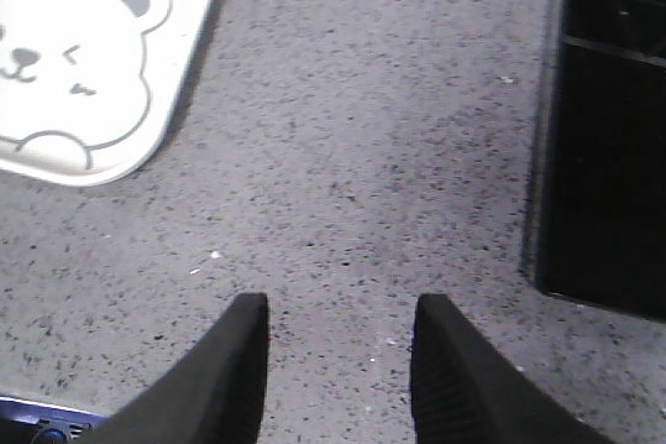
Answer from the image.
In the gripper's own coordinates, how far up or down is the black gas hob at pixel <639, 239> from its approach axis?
down 0.036 m
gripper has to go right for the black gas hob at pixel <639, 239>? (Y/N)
Y
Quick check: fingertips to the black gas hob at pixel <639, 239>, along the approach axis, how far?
about 0.116 m
